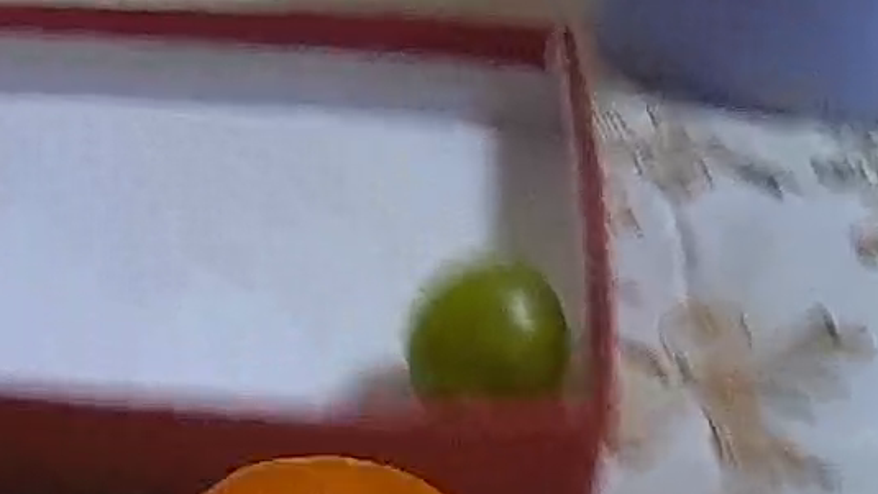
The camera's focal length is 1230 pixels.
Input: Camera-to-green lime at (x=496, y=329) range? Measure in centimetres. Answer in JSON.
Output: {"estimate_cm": 23.9}
